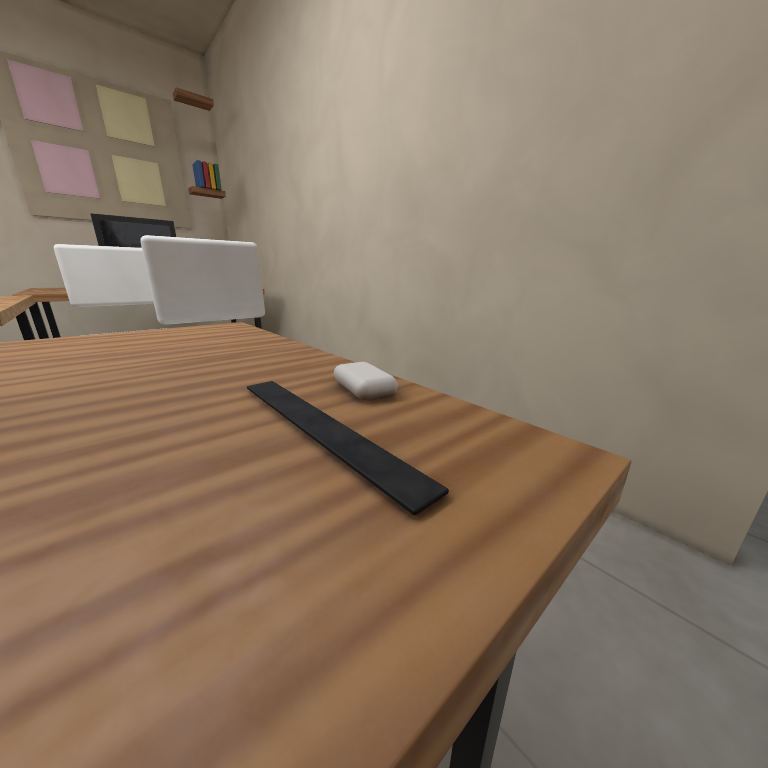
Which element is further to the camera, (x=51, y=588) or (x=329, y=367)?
(x=329, y=367)

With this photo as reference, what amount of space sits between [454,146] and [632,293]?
1.030 metres

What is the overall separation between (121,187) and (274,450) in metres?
4.388

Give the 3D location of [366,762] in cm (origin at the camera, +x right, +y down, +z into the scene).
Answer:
(-0.6, 13.7, 11.6)

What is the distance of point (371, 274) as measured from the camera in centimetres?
212.3

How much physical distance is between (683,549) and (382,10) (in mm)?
2752

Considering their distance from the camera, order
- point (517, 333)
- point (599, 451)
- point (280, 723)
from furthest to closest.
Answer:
point (517, 333) → point (599, 451) → point (280, 723)

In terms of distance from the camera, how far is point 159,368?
571mm

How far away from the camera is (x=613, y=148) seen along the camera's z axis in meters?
1.072

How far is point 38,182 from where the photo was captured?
9.498 ft

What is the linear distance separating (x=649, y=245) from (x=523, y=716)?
53.37 inches

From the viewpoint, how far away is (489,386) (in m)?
1.622

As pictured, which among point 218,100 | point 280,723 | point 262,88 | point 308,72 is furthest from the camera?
point 218,100

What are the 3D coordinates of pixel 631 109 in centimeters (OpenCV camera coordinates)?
(78.6, -87.2, 102.0)

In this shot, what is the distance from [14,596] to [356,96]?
2500 millimetres

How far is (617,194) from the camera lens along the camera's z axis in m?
1.089

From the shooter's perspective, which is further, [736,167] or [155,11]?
[155,11]

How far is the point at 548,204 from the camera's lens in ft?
4.109

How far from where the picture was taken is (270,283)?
10.992ft

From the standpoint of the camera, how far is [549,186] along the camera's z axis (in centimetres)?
123.7

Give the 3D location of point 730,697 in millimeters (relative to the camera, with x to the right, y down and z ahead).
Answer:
(792, 716, 734)

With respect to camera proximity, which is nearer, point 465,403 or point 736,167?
point 465,403

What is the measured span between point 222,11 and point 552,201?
12.037ft
